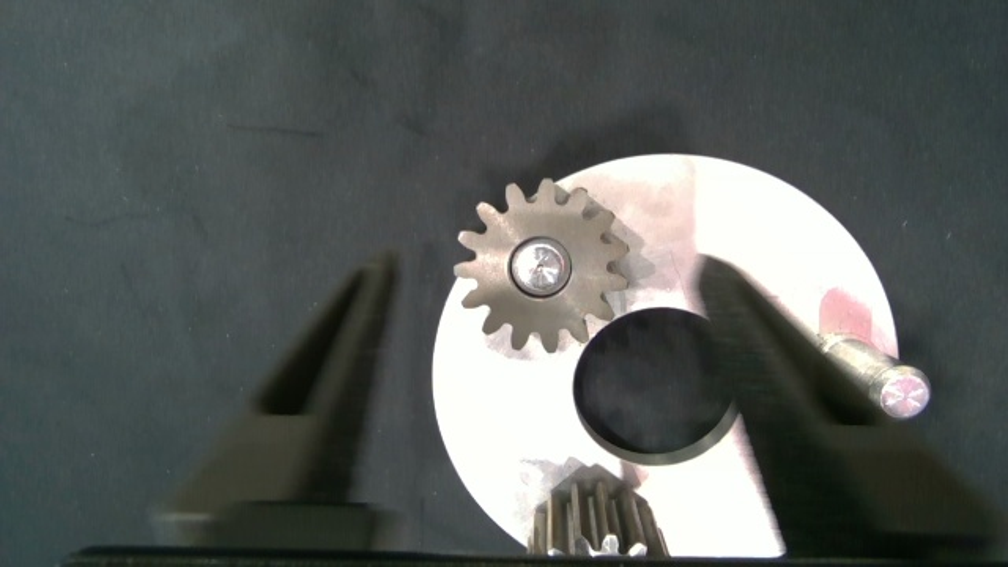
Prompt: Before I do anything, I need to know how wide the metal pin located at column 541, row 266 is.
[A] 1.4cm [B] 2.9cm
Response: [A]

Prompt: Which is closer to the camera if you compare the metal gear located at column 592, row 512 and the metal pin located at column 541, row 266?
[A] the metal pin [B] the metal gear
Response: [A]

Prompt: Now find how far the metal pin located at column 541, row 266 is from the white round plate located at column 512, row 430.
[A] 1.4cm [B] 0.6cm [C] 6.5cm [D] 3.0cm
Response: [C]

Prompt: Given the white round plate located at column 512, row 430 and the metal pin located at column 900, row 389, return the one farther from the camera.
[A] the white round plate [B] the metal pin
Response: [A]

